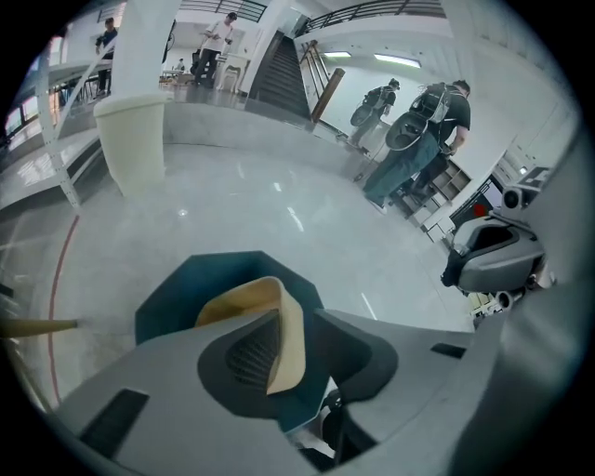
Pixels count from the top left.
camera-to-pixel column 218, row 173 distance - 28 inches
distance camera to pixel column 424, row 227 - 83 inches
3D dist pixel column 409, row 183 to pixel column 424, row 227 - 40 inches
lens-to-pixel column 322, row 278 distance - 23 inches
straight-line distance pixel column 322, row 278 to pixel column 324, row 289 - 2 inches
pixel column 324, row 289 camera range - 22 inches
